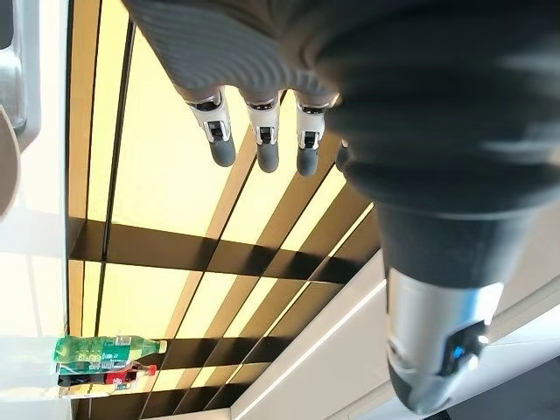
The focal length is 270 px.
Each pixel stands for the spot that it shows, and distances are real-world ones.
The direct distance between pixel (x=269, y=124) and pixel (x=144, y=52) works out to 21 inches.
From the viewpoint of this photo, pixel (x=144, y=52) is 21 inches away.
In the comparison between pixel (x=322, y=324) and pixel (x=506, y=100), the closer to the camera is pixel (x=506, y=100).
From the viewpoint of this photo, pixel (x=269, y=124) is 6 inches away.
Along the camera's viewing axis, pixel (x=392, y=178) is 2 inches out.
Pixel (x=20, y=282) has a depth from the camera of 17 inches.
